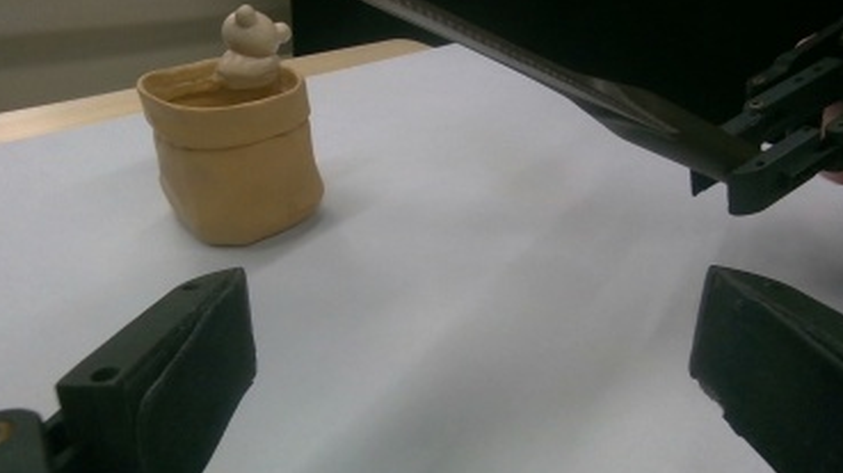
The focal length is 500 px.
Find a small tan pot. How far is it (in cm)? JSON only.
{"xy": [234, 140], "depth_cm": 22.3}
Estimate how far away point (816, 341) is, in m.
0.066
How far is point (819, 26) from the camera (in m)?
0.831
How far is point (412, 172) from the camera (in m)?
0.346
